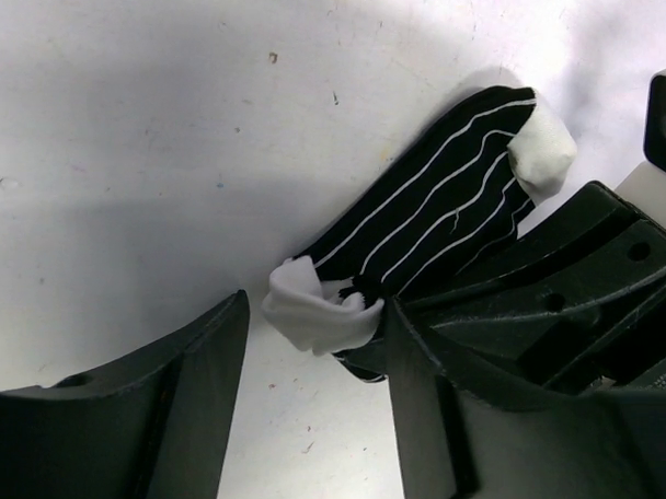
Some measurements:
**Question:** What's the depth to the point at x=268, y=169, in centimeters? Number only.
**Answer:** 13.7

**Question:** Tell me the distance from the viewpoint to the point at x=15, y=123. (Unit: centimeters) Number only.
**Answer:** 9.6

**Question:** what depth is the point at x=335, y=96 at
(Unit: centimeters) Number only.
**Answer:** 14.1

